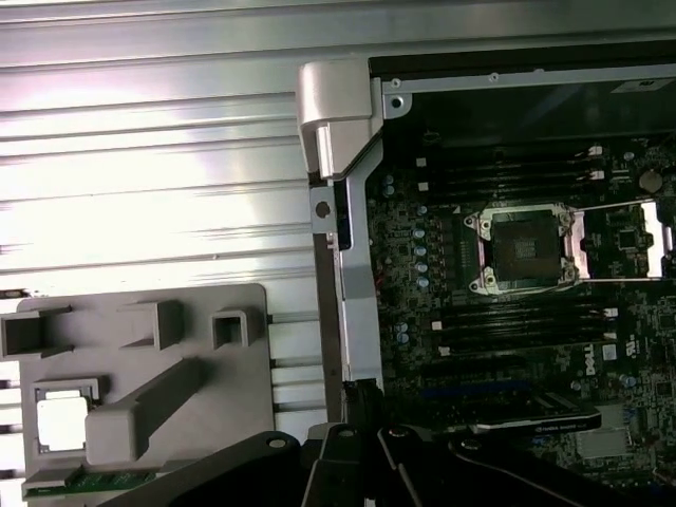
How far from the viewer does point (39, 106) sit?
0.372m

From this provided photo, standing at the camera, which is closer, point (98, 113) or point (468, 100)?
point (468, 100)

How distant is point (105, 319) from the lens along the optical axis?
0.364 m

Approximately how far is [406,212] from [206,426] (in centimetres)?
25.4

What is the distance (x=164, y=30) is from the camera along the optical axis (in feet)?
1.223

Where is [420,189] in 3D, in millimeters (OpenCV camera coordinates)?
(69, -58, 340)

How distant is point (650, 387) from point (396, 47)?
1.224ft

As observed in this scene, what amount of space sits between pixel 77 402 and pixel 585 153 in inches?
18.73

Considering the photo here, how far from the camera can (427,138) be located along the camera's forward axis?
0.325 m

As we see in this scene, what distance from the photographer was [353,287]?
0.686 ft

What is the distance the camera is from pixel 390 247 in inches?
13.97

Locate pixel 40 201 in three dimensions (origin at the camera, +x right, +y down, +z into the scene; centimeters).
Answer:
(-26.5, -5.4, 37.1)

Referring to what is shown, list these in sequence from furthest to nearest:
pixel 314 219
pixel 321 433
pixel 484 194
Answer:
pixel 484 194
pixel 314 219
pixel 321 433

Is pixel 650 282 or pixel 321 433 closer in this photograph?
pixel 321 433

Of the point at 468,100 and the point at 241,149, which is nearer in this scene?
the point at 468,100

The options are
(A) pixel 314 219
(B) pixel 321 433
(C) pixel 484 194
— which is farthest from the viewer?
(C) pixel 484 194

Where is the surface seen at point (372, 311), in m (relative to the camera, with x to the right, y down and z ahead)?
(0.018, 0.024, 0.204)

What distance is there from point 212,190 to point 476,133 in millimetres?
228

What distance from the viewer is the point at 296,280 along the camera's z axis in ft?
1.222

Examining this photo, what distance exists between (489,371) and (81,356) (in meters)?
0.354

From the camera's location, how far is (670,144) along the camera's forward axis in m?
0.362

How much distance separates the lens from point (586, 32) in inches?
14.76

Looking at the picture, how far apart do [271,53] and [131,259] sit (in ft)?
0.732
